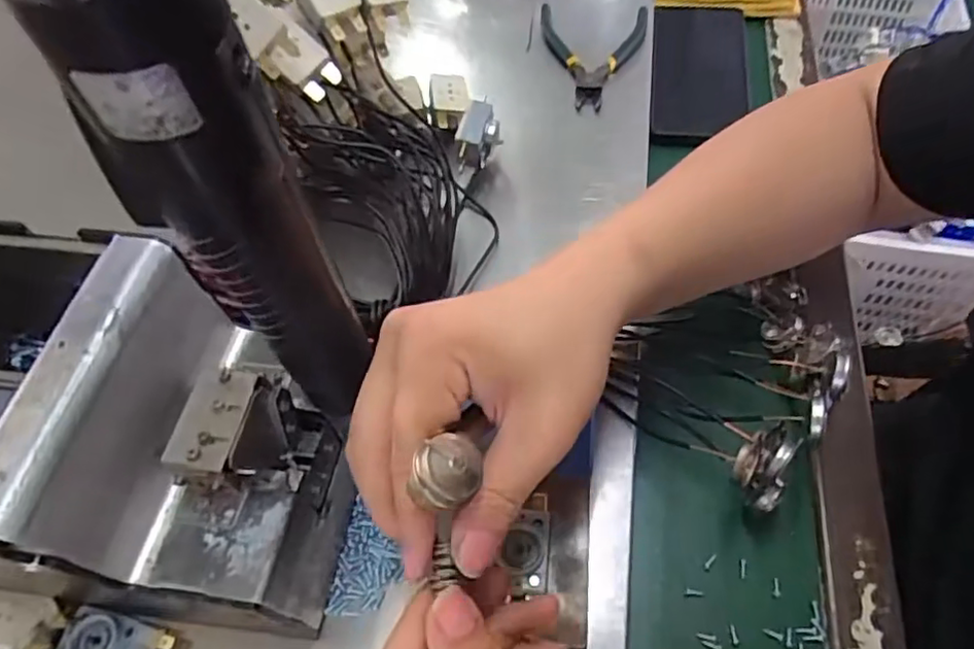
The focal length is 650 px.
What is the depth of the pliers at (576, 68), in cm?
51.6
